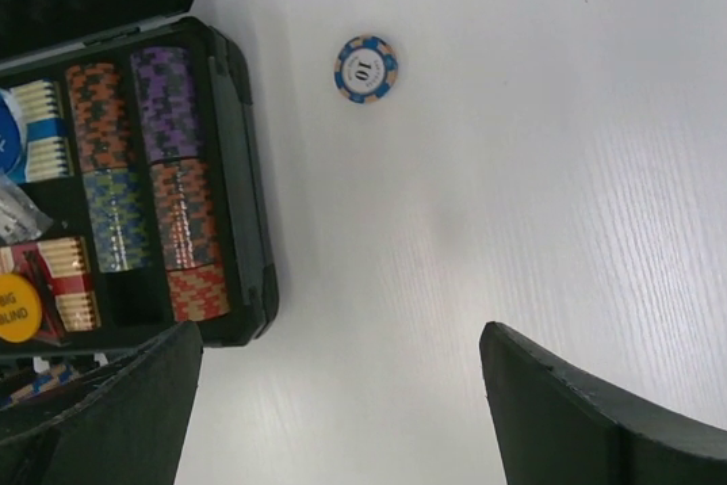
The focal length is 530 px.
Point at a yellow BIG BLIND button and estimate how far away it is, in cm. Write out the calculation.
Position in the image: (12, 304)
Opposite edges: (13, 274), (13, 342)
Span in pixels = 342 - 274 = 68 px
Actual span ≈ 4.9 cm
Distance = focal length × actual span / span in pixels = 530 × 4.9 / 68 = 38.2 cm
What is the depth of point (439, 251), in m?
0.353
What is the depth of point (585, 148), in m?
0.320
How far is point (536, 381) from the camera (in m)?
0.106
